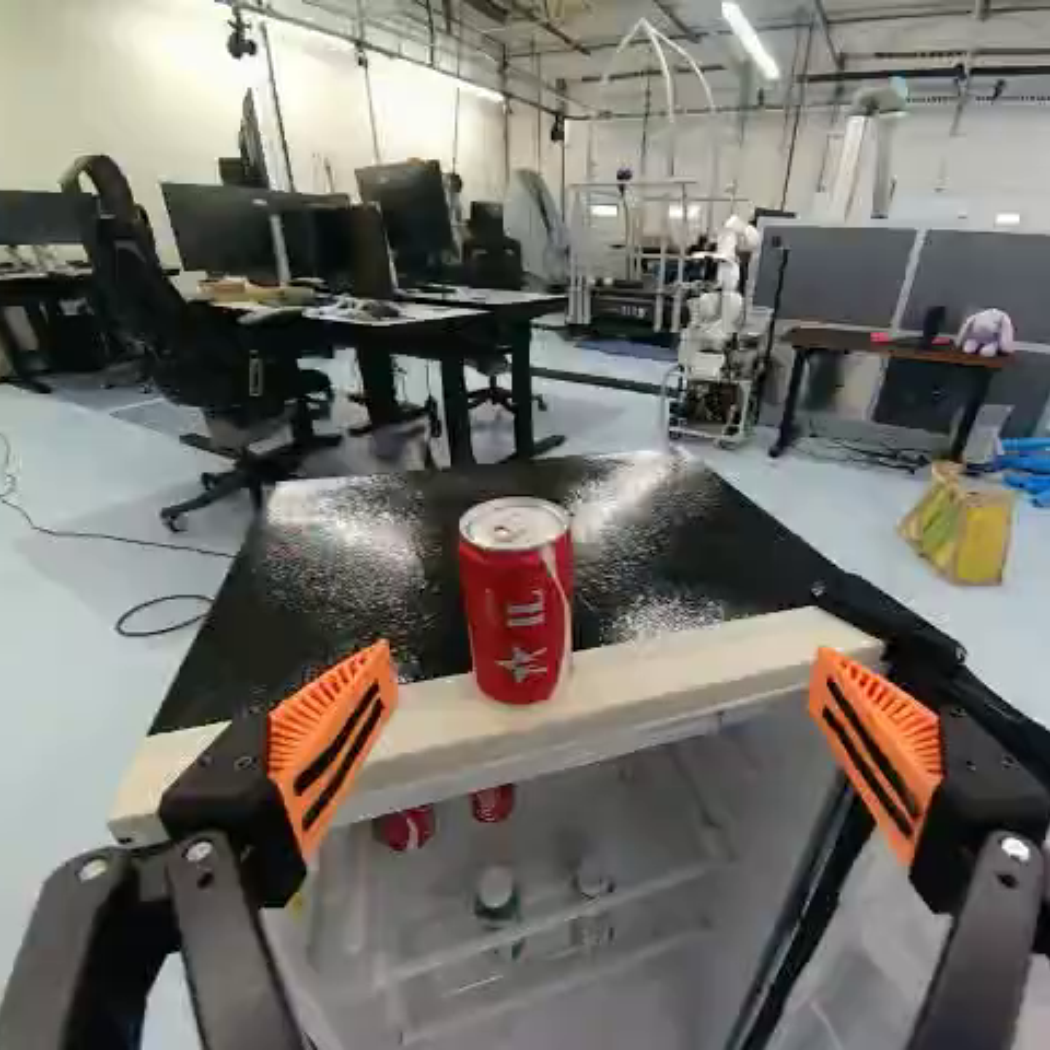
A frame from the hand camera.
- Could you tell me the width of the red can near (517,602)?
- 54 millimeters
- length the red can near (517,602) please
- 111 millimeters
- Of the fridge near (642,526) and the yellow bag near (961,526), which has the smaller depth?
- the fridge
- Which is farther from the spot the photo was taken from, the red can near (517,602) or the plush toy near (983,333)?
- the plush toy
